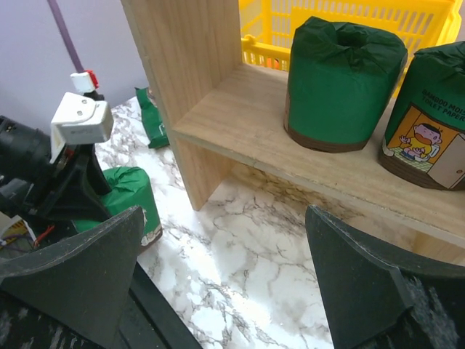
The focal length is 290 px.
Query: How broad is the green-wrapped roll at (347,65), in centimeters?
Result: 10.4 cm or so.
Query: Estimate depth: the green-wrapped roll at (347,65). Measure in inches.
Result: It's about 10.2 in away.
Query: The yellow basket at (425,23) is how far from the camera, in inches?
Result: It's roughly 23.4 in from the lens.
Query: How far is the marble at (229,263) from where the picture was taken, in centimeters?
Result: It's about 49.1 cm away.
